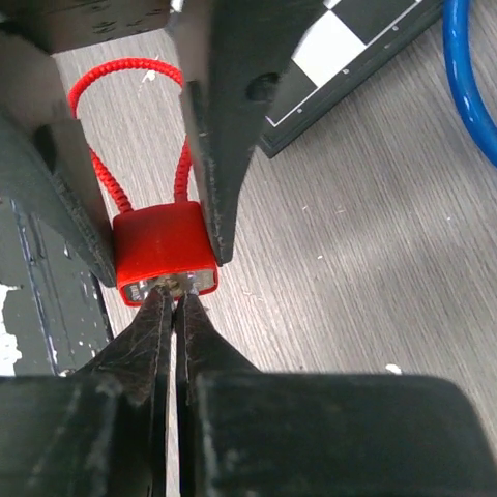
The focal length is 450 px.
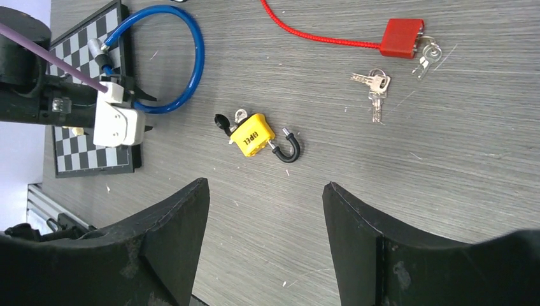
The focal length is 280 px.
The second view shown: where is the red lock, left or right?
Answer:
Right
